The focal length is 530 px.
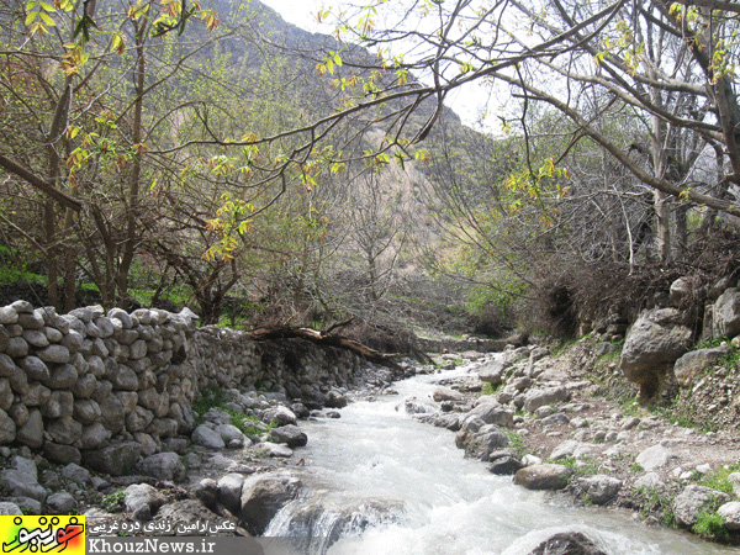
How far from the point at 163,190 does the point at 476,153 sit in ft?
31.6

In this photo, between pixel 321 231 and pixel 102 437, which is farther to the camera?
pixel 321 231

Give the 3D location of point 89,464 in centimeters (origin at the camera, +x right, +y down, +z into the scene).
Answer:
(-231, 154, 438)

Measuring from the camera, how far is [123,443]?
4.76m

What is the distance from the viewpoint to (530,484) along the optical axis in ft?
17.4

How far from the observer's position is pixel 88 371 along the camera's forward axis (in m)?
4.58

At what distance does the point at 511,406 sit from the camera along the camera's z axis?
8250mm

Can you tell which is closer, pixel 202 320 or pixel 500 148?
pixel 202 320

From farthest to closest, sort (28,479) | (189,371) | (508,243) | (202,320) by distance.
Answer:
(508,243), (202,320), (189,371), (28,479)

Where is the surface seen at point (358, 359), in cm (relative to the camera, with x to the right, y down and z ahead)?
(-29, 204, 1323)

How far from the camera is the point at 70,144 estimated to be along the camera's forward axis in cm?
634

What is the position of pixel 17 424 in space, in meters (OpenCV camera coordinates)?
(-2.58, 1.08, 3.89)

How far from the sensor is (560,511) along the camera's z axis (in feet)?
15.5

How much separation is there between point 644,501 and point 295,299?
793cm

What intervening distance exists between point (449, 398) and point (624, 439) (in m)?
4.55

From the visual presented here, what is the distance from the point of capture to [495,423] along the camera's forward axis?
24.6ft

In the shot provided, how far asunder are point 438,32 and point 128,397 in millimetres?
4186

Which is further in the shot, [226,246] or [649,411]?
[649,411]

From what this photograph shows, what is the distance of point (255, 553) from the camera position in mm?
3840

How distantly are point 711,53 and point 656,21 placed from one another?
611 mm

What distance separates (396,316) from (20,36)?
33.7 feet

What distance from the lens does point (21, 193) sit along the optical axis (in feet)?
20.9

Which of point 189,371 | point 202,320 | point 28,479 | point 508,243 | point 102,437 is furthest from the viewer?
point 508,243
